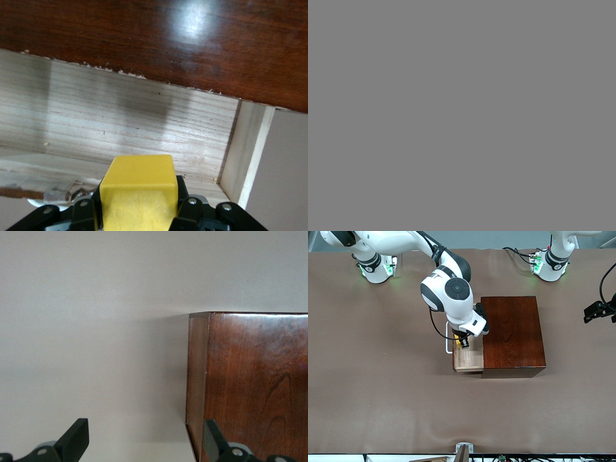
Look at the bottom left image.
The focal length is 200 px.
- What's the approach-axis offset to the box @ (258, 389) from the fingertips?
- 21.6 centimetres.
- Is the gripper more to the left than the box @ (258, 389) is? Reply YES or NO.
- YES.
